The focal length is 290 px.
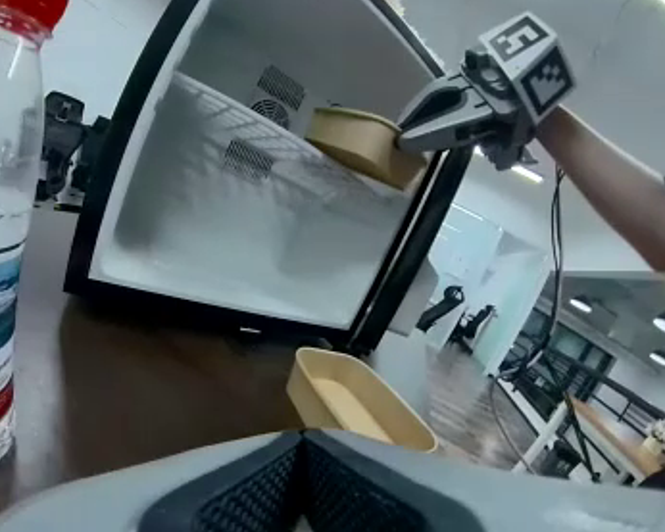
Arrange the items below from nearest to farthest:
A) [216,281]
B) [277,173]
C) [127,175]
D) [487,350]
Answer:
[127,175] < [216,281] < [277,173] < [487,350]

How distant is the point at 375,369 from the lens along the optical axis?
484mm

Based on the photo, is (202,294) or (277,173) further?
(277,173)

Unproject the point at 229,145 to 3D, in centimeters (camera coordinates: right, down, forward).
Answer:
(-17.3, -21.1, 46.3)

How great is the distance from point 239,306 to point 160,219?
22.0cm

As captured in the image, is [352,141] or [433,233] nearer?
[352,141]

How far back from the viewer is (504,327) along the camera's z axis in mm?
4675

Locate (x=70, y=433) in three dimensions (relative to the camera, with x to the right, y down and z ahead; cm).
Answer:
(-16.7, 10.6, 12.5)

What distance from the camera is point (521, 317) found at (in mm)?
4444

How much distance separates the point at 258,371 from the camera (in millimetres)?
319

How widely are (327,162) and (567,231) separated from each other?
5433mm

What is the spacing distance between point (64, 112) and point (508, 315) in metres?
6.326

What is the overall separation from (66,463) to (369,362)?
0.461 m

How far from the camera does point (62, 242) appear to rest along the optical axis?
0.343m

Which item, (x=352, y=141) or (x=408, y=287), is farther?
(x=408, y=287)

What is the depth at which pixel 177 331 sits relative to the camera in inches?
12.21

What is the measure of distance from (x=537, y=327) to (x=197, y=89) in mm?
6244

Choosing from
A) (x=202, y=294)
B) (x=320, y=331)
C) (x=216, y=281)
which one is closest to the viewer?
(x=202, y=294)

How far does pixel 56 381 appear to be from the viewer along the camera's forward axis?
0.500 feet

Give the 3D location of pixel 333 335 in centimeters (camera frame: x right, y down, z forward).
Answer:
(0.2, 11.3, 46.6)

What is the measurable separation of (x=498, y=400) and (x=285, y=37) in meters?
4.453

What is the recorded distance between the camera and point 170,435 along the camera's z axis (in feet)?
0.569

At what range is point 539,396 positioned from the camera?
387.2 centimetres
